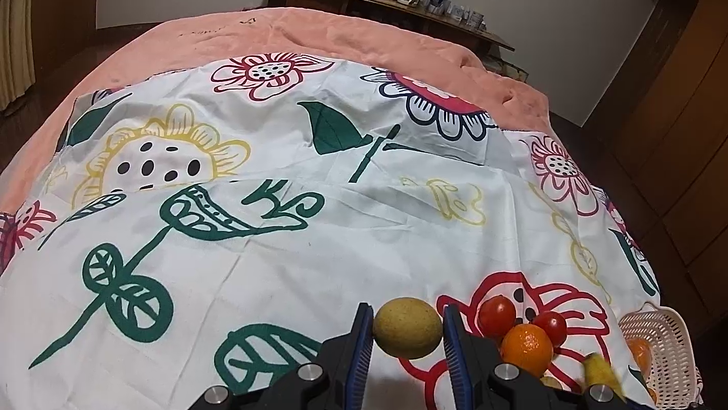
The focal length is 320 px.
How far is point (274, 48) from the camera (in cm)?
65.3
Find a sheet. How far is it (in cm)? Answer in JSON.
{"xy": [307, 247], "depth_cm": 18.2}
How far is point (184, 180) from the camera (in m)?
0.294
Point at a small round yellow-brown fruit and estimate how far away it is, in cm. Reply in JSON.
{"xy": [408, 328], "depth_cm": 11.3}
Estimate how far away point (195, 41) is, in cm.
64.5
